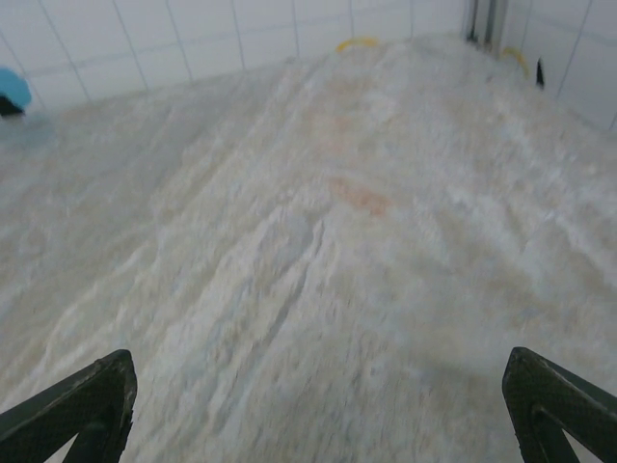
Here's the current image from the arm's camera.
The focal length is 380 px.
Guess how far the surface at (547, 379) is from the lens. I need it in centimeters. Tell me briefly.
About 7.7 cm from the camera.
Give me the depth of the surface at (287, 322). I need it in centimeters. Tell me briefly.
Approximately 18.8 cm.
Say the depth of the surface at (429, 262). I need it in centimeters. Tell me briefly.
Close to 20.3 cm.
Along the camera's optical axis, how much farther is the surface at (217, 24) than the surface at (409, 379) (centimeters)? Tell me briefly.
About 30.3 cm further away.
Calculate the distance from the surface at (473, 305) to the surface at (287, 322). I need it in centimeters. Tell me briefly.
approx 9.0 cm
Depth of the surface at (473, 305) from the viewer (centimeters)? Tell me briefly.
Around 18.0 cm.
how far away is the surface at (240, 133) from the camera in this shot
I need it in centimeters. Tell me briefly.
Looks like 34.6 cm.
